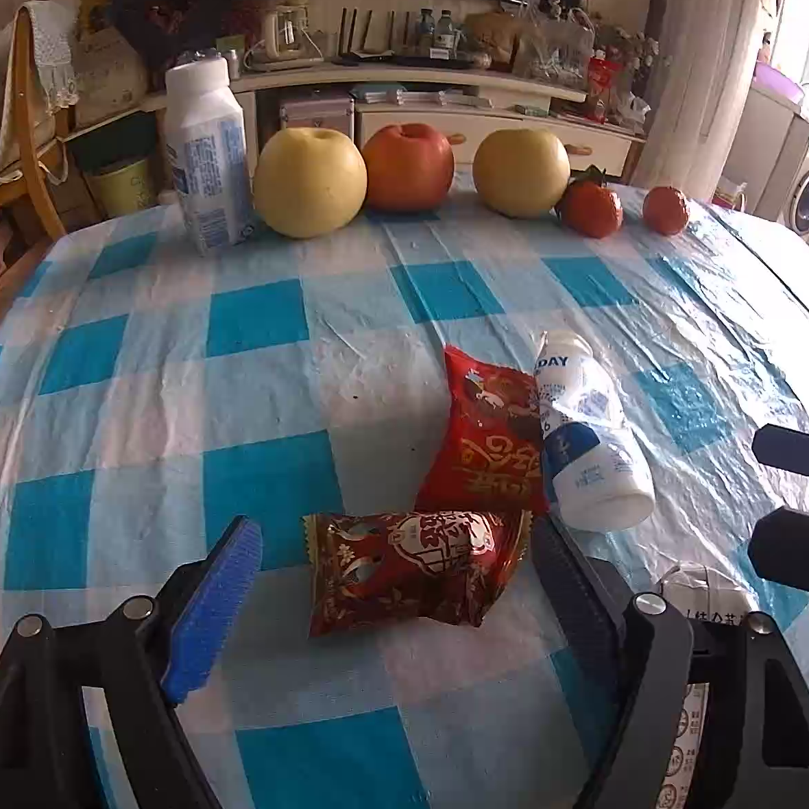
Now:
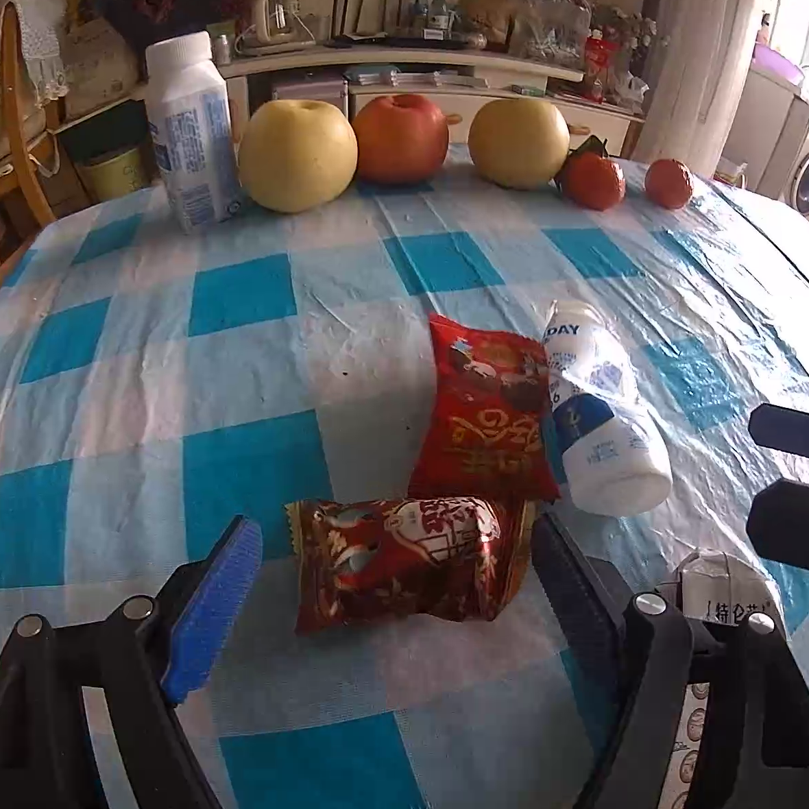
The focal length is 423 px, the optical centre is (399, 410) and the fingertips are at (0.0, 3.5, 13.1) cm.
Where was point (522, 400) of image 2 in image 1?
[525, 430]
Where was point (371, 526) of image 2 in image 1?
[377, 540]
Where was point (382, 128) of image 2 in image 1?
[391, 158]
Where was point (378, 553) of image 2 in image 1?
[382, 565]
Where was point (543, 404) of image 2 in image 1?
[537, 431]
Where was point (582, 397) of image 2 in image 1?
[570, 426]
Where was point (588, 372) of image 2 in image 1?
[576, 401]
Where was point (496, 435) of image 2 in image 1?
[501, 459]
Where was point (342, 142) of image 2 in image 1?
[353, 172]
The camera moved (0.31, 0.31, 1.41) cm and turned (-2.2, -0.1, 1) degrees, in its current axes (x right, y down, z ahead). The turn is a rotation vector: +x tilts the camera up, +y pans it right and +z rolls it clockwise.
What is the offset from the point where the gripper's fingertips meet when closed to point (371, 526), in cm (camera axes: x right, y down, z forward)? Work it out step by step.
Same point in image 1: (377, 540)
Lens distortion: small
Without the rotation = (377, 540) rotated by (2.2, 0.1, -1) degrees = (380, 523)
Parallax in x = 380 − 371 = 9 px, too small to triangulate
Depth ≈ 11.5 cm
Right of the camera = (x − centre x) × depth / focal length = (371 − 399) × 11.5 / 423 = -0.8 cm
Down from the camera = (y − centre y) × depth / focal length = (526 − 410) × 11.5 / 423 = 3.2 cm
From the fingertips = (right, down, depth) − fingertips = (-0.8, 3.2, 11.5) − (0.0, 3.5, 13.1) = (-0.8, -0.3, -1.6) cm
Would the fingertips close on that exact spot? yes
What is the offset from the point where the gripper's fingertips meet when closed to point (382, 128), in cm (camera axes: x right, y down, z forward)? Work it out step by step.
Same point in image 1: (391, 158)
Lens distortion: too large to triangulate
Depth ≈ 23.9 cm
Right of the camera ≈ -1.1 cm
Down from the camera ≈ -19.0 cm
From the fingertips = (right, down, depth) − fingertips = (-1.1, -19.0, 23.9) − (0.0, 3.5, 13.1) = (-1.1, -22.5, 10.8) cm
Would the fingertips close on that exact spot? no
